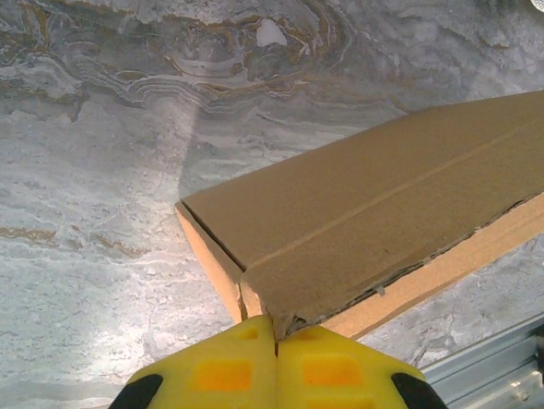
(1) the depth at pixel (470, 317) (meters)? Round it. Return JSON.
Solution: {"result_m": 0.34}
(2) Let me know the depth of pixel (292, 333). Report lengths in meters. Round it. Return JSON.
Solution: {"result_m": 0.08}
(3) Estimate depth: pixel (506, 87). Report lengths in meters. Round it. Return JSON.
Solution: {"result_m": 0.32}
